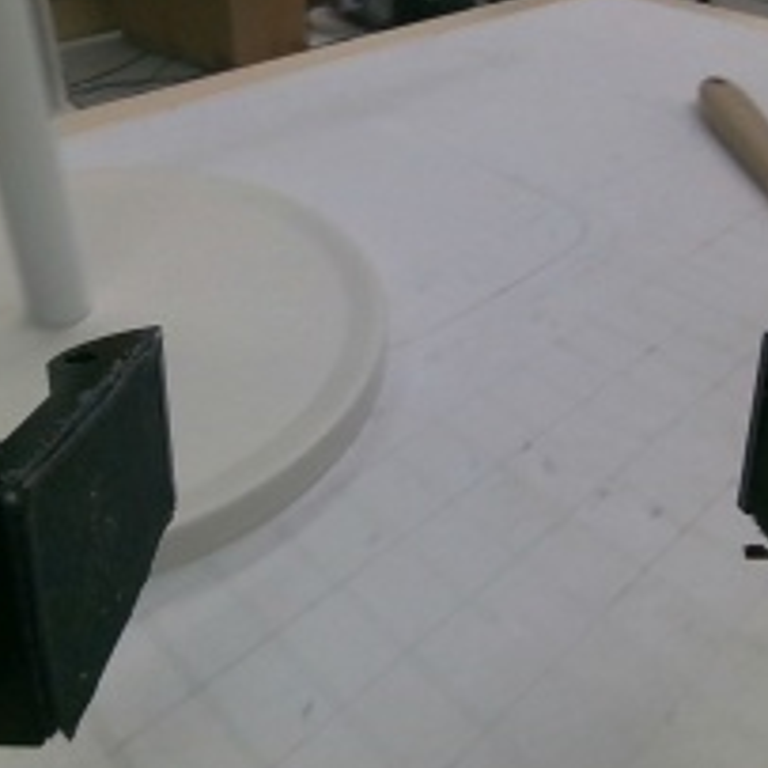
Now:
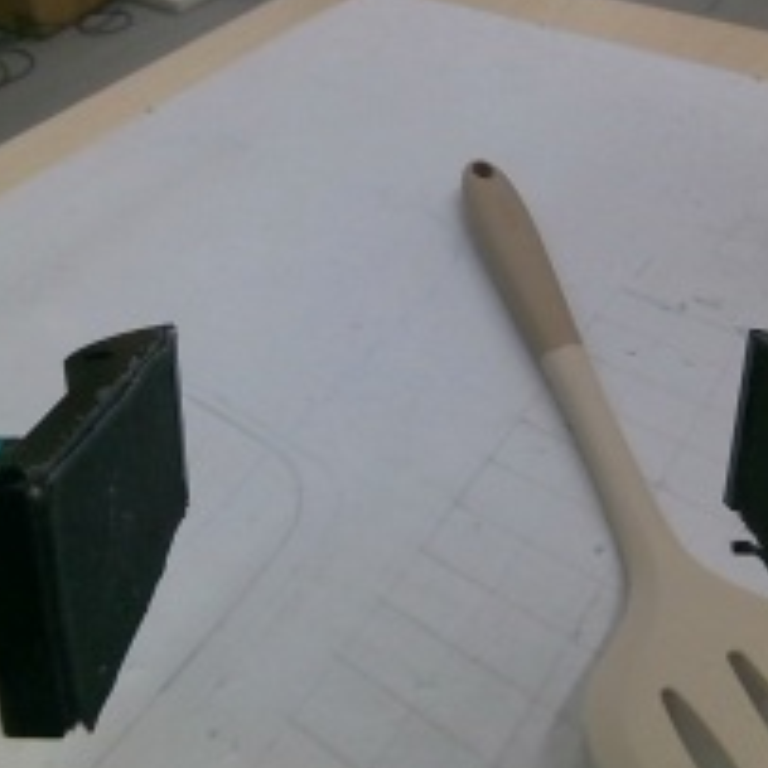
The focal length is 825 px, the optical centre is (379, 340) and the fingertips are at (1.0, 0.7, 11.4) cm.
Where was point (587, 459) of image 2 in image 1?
out of view
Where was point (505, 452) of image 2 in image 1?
[741, 227]
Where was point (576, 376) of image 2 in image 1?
out of view
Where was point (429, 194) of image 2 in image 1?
[666, 100]
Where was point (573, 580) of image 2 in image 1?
out of view
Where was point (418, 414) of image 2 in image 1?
[670, 202]
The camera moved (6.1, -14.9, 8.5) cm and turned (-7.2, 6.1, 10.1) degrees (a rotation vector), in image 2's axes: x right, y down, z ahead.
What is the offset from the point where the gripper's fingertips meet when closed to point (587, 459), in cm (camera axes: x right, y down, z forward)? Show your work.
In image 1: out of view, so can't triangulate
Depth by eye ~ 25.6 cm
Right of the camera = (x - centre x) * depth / focal length = (587 - 379) * 25.6 / 825 = 6.5 cm
Down from the camera = (y - centre y) * depth / focal length = (459 - 340) * 25.6 / 825 = 3.7 cm
Offset = (right, down, depth) - fingertips = (6.5, 3.7, 25.6) - (1.0, 0.7, 11.4) = (5.5, 3.0, 14.2) cm
Is that point where the fingertips would close? no
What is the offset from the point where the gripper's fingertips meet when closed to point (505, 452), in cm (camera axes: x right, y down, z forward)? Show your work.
In image 1: (741, 227)
Lens distortion: small
Without the rotation = (741, 227) rotated by (7.2, -6.1, -10.1) degrees = (616, 72)
Shift in y = 72 - 452 = -380 px
Pixels from centre = 72 - 340 = -268 px
Depth = (focal length * move down - pixels from centre * move ahead) / shift = (825 * (-14.9) - (-268) * 8.5) / (-380) = (-12292.5 - (-2278)) / (-380) = -10014.5 / (-380) = 26.4 cm
Right of the camera = (x - centre x) * depth / focal length = (505 - 379) * 26.4 / 825 = 4.0 cm
Down from the camera = (y - centre y) * depth / focal length = (452 - 340) * 26.4 / 825 = 3.6 cm
Offset = (right, down, depth) - fingertips = (4.0, 3.6, 26.4) - (1.0, 0.7, 11.4) = (3.0, 2.9, 15.0) cm
Is that point where the fingertips would close? no
